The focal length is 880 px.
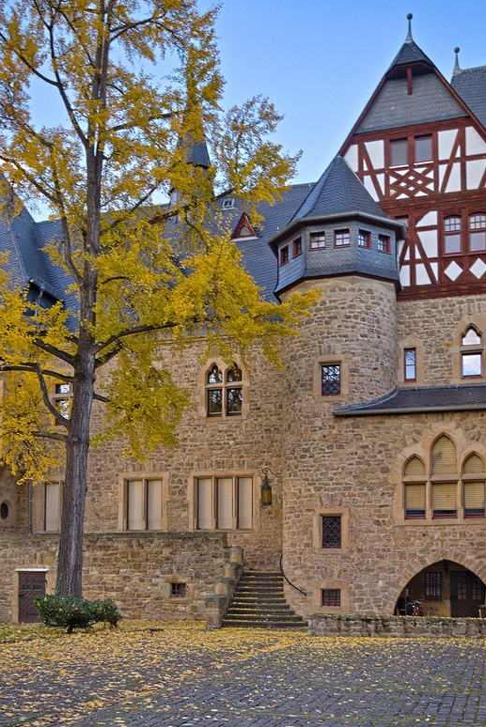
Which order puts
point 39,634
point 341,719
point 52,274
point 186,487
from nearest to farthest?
point 341,719
point 39,634
point 186,487
point 52,274

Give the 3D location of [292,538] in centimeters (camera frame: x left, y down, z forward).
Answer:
(-102, 360, 1800)

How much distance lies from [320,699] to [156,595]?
11.5 meters

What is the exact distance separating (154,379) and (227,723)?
873 centimetres

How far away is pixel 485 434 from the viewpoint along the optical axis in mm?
16990

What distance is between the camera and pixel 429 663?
10.3 metres

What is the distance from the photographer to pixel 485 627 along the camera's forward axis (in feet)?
44.4

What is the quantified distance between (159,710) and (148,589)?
1197 cm

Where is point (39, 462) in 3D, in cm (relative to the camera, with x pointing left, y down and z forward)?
(382, 187, 1646)

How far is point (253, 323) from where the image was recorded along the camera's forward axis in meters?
13.6

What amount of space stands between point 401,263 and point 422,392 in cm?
305

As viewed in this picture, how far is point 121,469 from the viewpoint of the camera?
21.7 metres

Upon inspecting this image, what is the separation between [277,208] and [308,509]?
9.32m

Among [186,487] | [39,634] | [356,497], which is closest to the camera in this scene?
[39,634]

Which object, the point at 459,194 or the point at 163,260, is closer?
the point at 163,260

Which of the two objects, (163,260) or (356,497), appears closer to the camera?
(163,260)

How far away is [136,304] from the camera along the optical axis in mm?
14123

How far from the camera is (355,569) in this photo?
56.6 ft

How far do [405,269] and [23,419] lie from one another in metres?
9.46

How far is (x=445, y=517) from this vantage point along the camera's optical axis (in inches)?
673

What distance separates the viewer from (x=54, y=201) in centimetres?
1438

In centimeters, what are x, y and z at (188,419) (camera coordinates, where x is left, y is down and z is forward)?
(132, 135, 2120)

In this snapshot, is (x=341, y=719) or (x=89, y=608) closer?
(x=341, y=719)
